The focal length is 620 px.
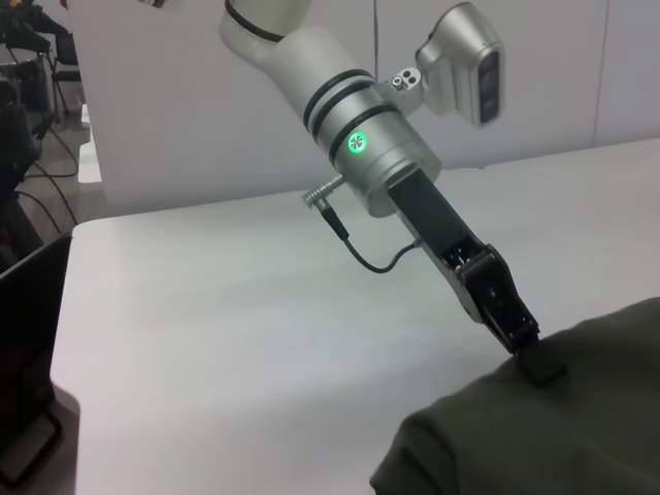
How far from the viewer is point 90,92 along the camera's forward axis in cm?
82.1

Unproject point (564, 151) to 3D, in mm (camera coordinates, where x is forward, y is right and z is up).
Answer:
(1046, 380, 163)

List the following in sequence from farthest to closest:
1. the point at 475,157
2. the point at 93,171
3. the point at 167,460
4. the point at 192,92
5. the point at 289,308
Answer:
the point at 93,171 > the point at 475,157 > the point at 192,92 > the point at 289,308 > the point at 167,460

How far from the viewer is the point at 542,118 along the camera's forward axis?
1010mm

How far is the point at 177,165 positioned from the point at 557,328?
576mm

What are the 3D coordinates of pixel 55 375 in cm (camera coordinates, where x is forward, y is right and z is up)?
(50.0, -22.3, -10.0)

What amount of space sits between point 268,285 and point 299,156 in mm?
342

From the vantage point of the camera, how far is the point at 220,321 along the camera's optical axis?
570mm

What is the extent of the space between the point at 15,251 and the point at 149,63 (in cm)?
121.0

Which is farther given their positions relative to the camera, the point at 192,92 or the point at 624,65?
the point at 624,65

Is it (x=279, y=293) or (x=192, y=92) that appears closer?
(x=279, y=293)

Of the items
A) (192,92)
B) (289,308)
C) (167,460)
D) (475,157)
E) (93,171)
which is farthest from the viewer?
(93,171)

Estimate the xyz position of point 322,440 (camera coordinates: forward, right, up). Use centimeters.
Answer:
(41.5, -0.9, -12.7)

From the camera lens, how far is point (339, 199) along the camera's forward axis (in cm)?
87.6

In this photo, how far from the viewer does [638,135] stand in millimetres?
1076

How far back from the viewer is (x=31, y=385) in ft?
2.429

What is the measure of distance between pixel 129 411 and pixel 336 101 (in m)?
0.265

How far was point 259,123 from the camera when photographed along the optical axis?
35.11 inches

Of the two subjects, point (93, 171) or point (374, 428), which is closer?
point (374, 428)

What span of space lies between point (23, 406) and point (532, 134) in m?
0.824

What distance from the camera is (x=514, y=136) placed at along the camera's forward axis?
1008 millimetres

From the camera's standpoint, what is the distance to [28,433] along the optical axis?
0.735 m

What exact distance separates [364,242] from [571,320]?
0.261 meters
